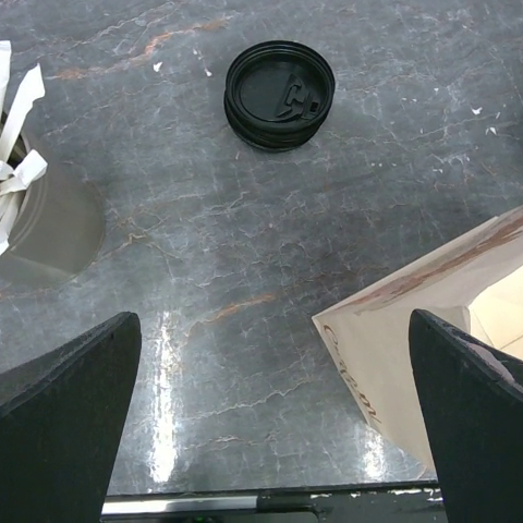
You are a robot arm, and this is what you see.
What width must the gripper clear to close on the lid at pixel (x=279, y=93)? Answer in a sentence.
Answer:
The lid at pixel (x=279, y=93) measures 3.6 inches across.
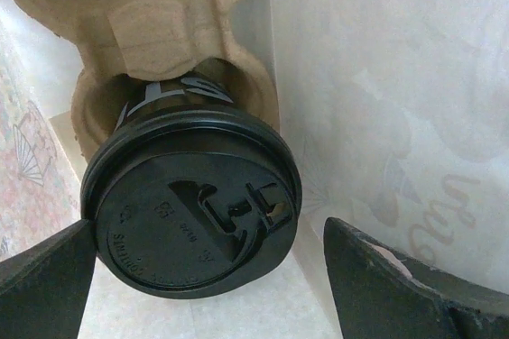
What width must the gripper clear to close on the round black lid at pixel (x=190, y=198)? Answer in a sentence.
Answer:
The round black lid at pixel (x=190, y=198) measures 3.0 inches across.
